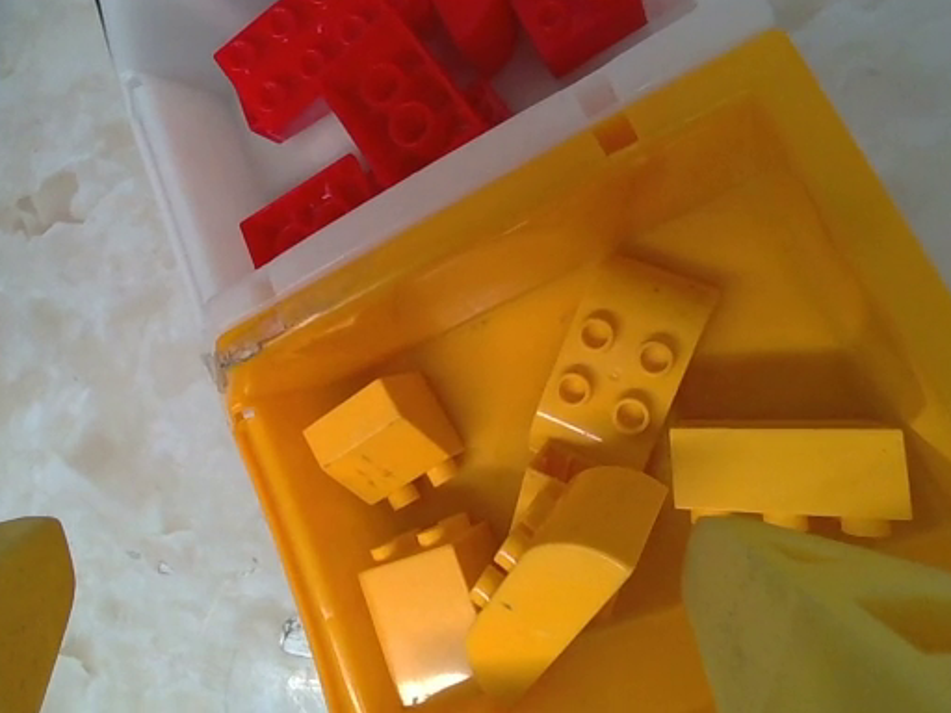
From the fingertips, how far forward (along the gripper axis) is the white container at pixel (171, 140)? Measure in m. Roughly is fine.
0.18
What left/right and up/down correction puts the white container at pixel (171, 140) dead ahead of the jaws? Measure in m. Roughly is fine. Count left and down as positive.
[0.07, -0.01]
